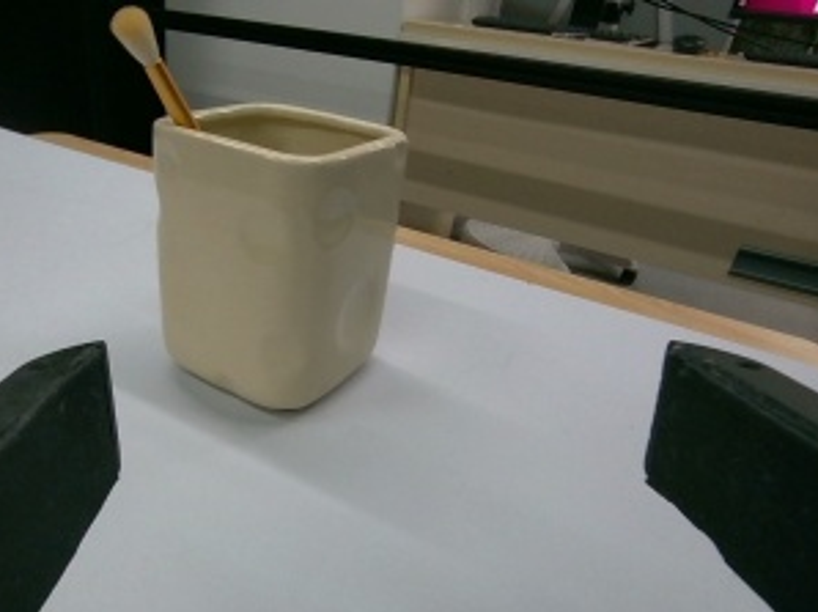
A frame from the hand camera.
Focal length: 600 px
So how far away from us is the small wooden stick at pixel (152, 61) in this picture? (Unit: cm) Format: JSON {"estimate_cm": 19.9}
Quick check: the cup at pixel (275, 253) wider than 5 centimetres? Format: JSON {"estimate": true}
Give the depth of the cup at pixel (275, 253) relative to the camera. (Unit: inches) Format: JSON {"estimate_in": 8.1}
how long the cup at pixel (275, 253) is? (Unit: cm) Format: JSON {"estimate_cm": 13.4}
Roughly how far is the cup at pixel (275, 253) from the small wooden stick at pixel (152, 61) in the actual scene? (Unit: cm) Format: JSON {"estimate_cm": 7.6}
